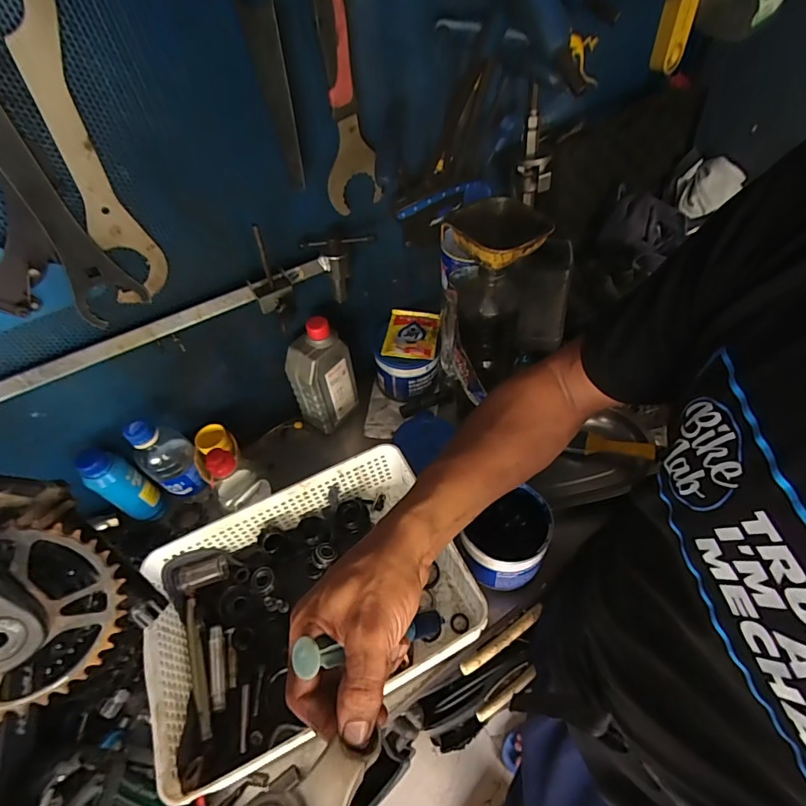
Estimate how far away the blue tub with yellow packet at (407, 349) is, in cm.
72.8
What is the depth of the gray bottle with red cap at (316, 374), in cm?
65.7
